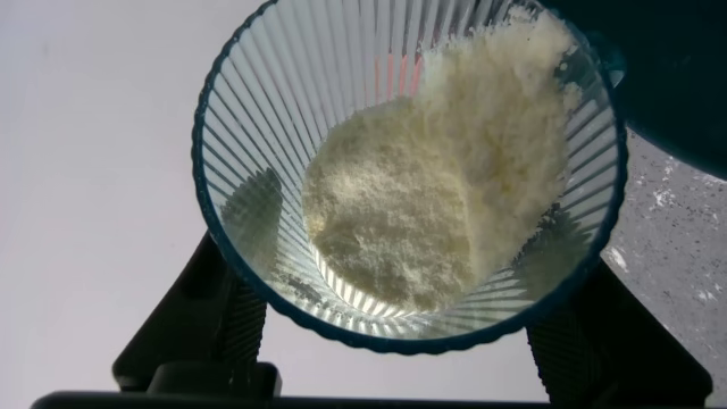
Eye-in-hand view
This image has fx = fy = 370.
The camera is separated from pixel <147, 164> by 40.4 cm.
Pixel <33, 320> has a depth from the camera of 42.8 cm.
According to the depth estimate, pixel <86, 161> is 39.5 cm from the camera.
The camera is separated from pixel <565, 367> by 8.5 cm.
